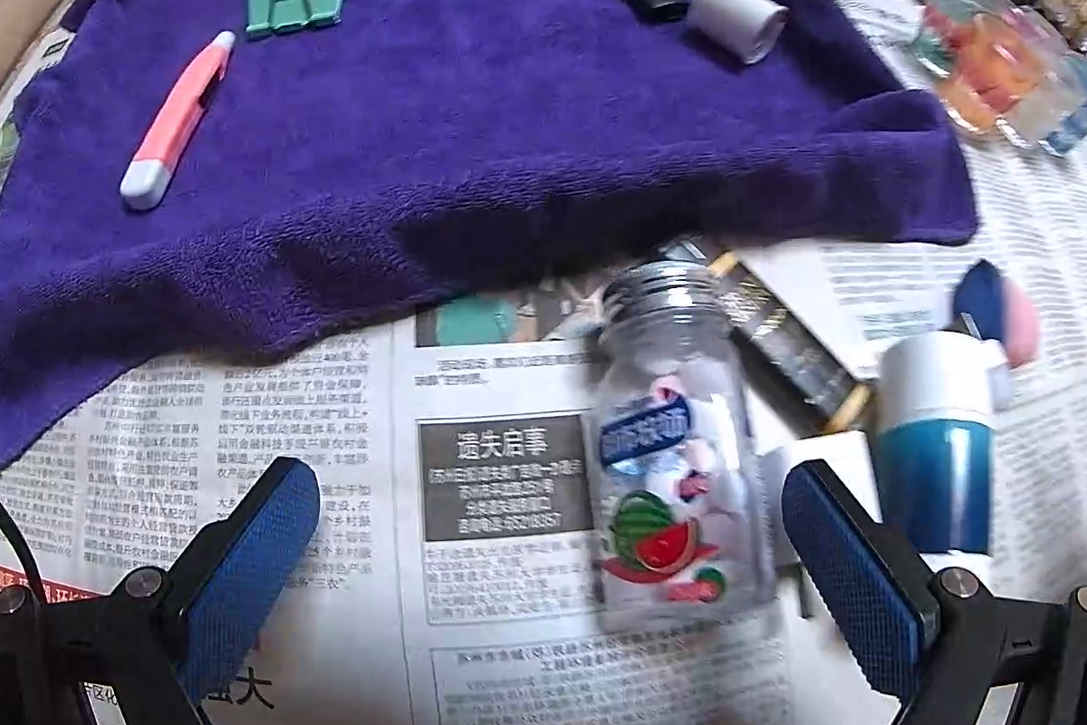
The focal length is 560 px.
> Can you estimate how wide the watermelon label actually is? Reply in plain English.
1.4 inches, roughly.
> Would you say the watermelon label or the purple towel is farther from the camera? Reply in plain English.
The purple towel is deeper.
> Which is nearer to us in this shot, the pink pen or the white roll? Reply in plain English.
The pink pen is the nearer one.
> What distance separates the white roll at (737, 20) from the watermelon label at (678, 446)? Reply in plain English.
Best guess: 6.9 inches.
